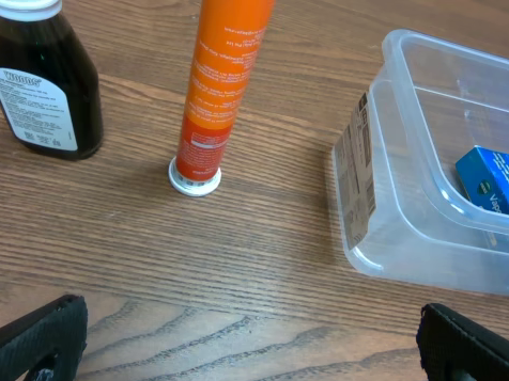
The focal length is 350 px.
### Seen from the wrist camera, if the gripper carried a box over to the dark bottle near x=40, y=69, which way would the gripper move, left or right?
Left

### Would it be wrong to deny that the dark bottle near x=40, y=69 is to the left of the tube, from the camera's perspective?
Yes

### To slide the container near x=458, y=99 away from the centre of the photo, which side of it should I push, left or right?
Left

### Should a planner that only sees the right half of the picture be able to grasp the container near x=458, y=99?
Yes

